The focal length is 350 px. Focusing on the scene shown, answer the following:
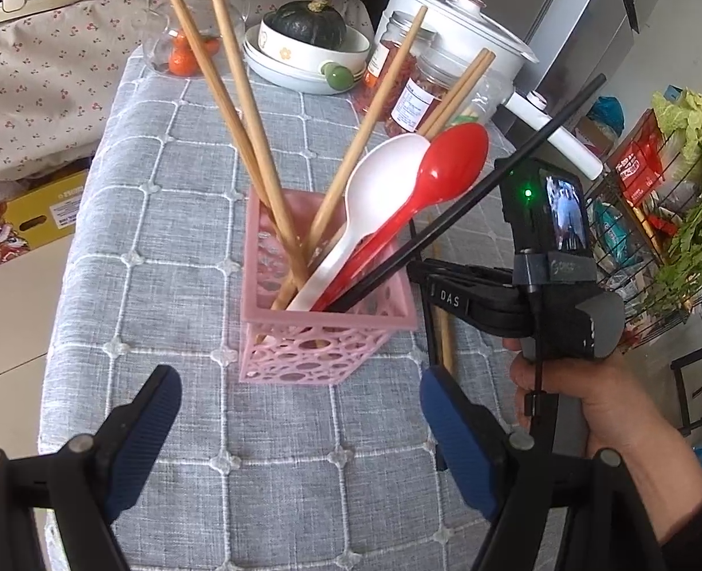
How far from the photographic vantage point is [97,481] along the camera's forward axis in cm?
5.3

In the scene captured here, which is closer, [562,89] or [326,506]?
[326,506]

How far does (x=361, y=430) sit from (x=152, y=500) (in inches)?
5.49

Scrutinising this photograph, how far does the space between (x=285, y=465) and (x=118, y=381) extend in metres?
0.12

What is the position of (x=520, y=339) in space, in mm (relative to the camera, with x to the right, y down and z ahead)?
(102, 32, 192)

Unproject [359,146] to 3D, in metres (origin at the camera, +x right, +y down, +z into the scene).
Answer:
(0.005, -0.068, 0.165)

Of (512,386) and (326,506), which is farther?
(512,386)

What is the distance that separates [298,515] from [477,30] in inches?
20.00

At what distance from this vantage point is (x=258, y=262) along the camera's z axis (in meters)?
0.16

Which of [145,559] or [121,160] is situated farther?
[121,160]

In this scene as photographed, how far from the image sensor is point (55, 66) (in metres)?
0.30

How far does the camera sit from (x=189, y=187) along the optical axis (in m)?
0.27

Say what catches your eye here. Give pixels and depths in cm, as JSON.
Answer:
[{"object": "white spoon", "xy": [372, 192], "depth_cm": 16.0}, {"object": "pink perforated basket", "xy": [324, 341], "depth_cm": 16.9}, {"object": "red spoon", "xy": [441, 169], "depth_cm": 14.6}]

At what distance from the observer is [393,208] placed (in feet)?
0.53

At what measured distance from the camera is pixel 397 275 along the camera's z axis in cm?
16.6

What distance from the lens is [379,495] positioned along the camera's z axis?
200 mm

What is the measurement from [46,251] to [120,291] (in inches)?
18.74

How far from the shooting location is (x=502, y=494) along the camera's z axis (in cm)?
6.4
